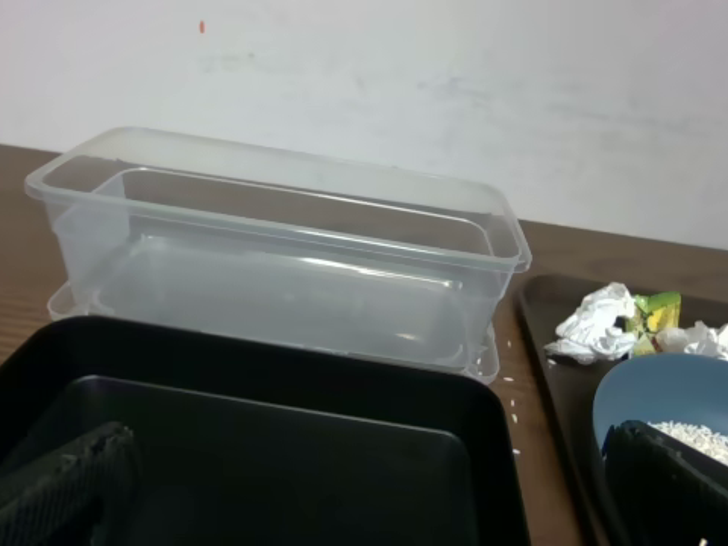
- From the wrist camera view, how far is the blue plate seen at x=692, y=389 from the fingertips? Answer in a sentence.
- The straight-line distance between the gripper tips and the blue plate seen at x=692, y=389 is 32.7 centimeters.
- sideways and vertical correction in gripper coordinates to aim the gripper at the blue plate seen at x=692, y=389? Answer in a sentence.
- To line the gripper up with the blue plate seen at x=692, y=389 in its own frame, it should move 21.9 centimeters to the right and 14.4 centimeters down.
